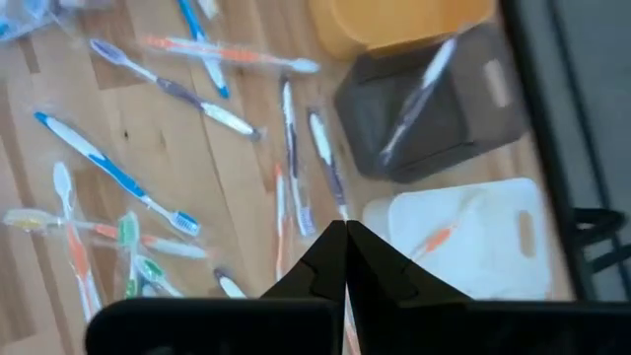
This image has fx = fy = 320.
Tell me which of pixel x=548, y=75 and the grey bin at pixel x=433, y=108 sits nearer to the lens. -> the grey bin at pixel x=433, y=108
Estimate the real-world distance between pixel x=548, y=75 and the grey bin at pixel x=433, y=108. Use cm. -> 173.9 centimetres
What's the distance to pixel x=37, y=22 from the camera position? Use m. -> 0.299 metres
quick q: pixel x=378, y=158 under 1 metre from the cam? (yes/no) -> yes
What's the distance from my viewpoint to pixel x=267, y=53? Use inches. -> 14.5 inches
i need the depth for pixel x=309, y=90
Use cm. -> 38.0 centimetres
